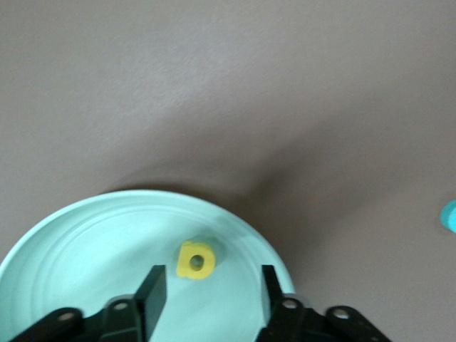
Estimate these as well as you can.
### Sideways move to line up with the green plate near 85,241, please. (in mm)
Left by 85 mm

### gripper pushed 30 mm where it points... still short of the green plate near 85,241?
No

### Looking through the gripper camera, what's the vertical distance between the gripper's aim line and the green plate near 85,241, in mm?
Up by 16 mm

